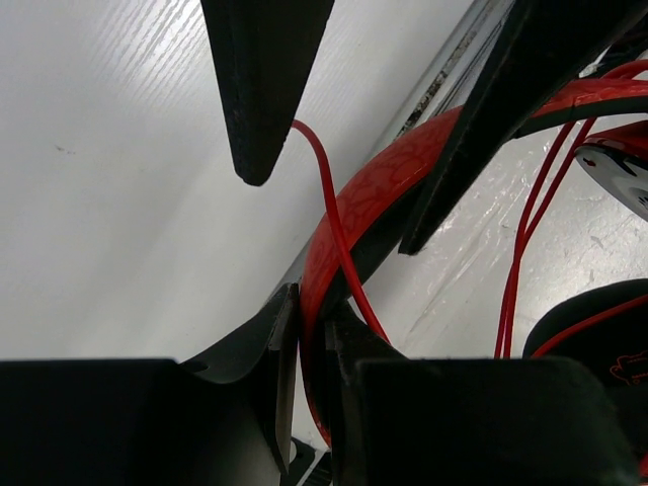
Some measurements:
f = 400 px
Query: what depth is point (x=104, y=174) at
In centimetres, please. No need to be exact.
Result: Approx. 29 cm.
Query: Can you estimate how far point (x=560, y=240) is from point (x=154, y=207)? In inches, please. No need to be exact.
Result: Approx. 14 in.
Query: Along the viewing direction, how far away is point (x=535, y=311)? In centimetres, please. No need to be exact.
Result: Approx. 37 cm.
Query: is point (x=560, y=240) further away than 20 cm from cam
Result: Yep.
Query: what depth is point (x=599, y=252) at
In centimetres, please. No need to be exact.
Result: Approx. 37 cm.
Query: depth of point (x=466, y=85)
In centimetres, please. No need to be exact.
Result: Approx. 32 cm.
